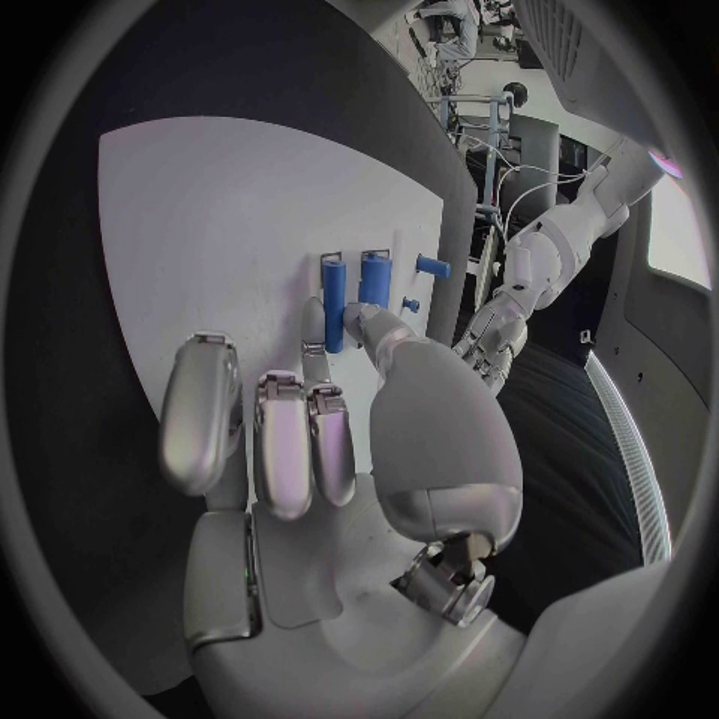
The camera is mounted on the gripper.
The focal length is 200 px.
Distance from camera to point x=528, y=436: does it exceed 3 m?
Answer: Nope.
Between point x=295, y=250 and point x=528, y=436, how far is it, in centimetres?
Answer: About 168.6 cm.
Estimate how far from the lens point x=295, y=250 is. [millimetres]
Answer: About 120 mm.
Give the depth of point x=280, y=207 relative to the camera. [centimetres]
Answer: About 10.3 cm.
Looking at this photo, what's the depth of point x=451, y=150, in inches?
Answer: About 10.6 in.
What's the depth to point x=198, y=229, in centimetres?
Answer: About 7.2 cm.
